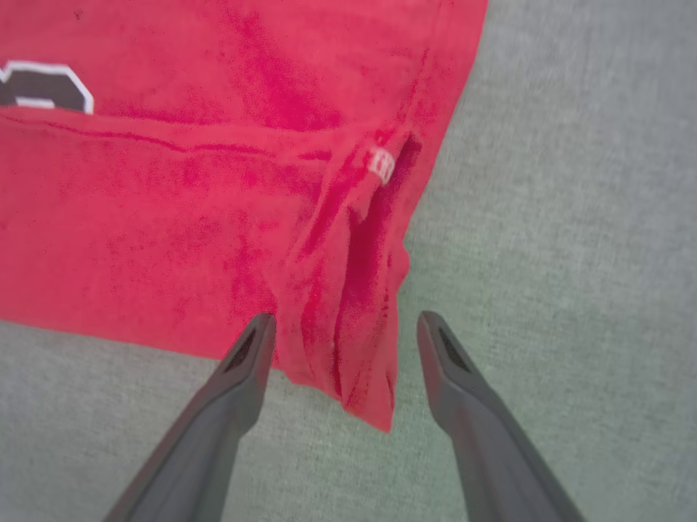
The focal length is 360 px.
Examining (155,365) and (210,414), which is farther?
(155,365)

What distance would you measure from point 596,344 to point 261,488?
138mm

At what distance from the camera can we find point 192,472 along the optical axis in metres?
0.060

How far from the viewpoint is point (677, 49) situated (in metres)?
0.135

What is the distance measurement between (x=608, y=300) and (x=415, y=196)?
7.8 cm

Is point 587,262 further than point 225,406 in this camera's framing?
Yes

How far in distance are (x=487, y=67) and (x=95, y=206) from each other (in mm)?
160

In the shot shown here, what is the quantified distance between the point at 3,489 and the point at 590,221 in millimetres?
276

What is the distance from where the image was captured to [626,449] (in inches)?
5.14

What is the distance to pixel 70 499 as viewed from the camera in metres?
0.149

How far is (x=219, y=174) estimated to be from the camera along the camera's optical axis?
0.132 m

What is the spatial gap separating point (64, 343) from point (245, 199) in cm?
9.9

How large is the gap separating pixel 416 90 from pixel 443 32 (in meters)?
0.025

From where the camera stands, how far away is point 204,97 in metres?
0.132

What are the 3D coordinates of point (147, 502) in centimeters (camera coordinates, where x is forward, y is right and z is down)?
(5.4, -3.1, 3.8)

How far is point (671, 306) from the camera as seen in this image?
12.9 centimetres

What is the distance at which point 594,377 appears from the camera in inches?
5.13

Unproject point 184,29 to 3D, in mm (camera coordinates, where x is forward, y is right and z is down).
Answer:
(133, -63, -89)

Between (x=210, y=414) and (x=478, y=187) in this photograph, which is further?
(x=478, y=187)

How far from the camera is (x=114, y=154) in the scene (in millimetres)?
134

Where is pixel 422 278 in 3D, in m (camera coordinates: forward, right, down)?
(0.134, 0.027, 0.006)
